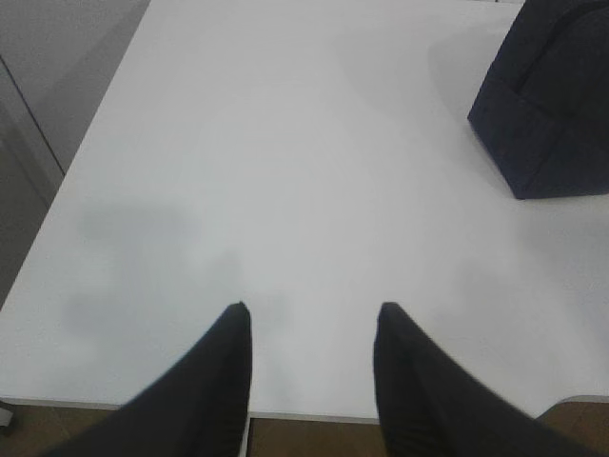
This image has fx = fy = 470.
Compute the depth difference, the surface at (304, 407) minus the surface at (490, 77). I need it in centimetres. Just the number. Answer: -9.6
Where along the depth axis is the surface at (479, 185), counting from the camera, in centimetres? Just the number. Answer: 40.4
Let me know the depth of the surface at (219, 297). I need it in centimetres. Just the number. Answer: 33.8
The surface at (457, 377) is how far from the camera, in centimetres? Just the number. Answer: 8.3
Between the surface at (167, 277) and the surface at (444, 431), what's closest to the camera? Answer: surface at (444, 431)
